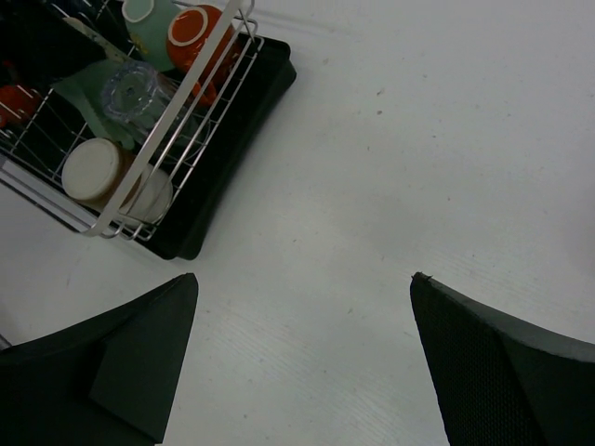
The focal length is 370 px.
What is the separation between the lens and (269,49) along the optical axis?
1.469ft

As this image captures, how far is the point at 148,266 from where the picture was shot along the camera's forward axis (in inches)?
18.68

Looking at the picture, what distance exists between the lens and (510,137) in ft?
1.24

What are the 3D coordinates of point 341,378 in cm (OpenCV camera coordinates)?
(3.7, 15.3, 37.1)

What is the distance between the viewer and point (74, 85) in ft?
1.22

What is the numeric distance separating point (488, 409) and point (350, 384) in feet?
1.00

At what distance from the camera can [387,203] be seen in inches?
15.77

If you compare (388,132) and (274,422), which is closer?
(274,422)

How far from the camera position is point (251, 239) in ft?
1.44

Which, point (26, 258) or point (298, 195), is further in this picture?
point (26, 258)

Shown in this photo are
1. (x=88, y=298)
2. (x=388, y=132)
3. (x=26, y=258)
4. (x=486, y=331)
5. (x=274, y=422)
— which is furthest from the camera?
(x=26, y=258)

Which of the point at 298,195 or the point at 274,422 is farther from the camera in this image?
the point at 298,195

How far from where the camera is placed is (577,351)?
67 millimetres

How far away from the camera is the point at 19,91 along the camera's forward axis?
0.50 m

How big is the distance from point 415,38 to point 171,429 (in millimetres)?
540

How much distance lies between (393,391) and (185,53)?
411 millimetres

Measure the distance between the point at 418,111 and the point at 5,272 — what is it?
2.082ft

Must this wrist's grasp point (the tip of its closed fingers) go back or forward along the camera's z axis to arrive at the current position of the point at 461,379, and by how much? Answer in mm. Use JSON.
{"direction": "back", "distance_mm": 50}

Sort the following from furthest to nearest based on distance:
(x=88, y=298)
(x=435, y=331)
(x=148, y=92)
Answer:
(x=88, y=298) → (x=148, y=92) → (x=435, y=331)

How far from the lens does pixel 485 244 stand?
14.20 inches

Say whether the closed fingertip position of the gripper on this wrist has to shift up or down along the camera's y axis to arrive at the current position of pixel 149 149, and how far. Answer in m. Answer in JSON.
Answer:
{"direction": "up", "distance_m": 0.091}

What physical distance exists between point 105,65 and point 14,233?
14.05 inches

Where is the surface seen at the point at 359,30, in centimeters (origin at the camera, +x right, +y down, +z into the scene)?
(7.0, -25.5, 46.6)

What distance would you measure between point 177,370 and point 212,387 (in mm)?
318

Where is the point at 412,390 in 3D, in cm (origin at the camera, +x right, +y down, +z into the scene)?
(10.3, 15.6, 34.9)

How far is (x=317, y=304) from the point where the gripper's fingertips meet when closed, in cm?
25.6

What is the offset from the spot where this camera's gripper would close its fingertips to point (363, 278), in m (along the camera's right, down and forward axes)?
(0.064, 0.035, 0.239)
